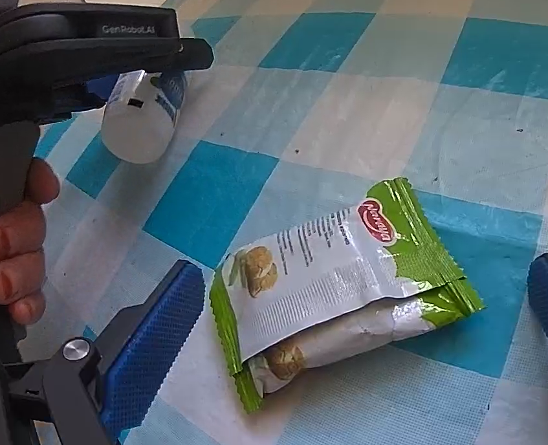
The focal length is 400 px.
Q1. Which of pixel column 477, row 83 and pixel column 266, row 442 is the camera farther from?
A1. pixel column 477, row 83

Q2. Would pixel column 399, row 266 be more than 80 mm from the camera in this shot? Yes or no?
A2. yes

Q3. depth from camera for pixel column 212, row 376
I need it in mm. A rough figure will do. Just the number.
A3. 138

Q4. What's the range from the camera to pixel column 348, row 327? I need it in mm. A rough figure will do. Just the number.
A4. 104

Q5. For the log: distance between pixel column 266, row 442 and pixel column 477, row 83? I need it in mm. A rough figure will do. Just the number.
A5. 165

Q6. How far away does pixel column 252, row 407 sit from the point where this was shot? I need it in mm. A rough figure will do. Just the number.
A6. 120

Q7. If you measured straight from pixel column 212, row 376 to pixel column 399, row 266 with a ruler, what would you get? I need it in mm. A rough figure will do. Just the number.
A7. 79

